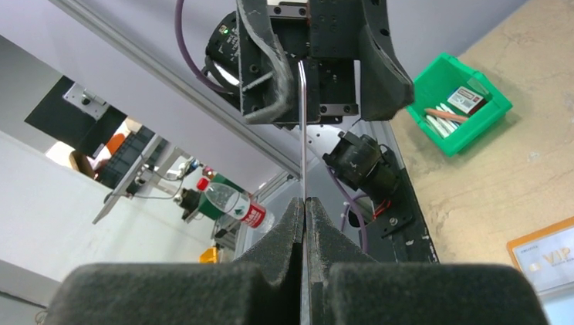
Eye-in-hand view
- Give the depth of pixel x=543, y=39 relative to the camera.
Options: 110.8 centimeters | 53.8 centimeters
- 53.8 centimeters
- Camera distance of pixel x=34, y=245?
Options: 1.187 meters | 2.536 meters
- 2.536 meters
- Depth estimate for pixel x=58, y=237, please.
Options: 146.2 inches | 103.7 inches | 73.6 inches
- 103.7 inches
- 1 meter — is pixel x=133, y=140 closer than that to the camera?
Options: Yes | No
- No
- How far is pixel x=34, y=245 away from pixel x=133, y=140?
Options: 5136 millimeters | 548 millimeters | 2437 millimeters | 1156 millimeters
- 1156 millimeters
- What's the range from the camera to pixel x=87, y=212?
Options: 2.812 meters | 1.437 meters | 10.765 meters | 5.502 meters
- 2.812 meters
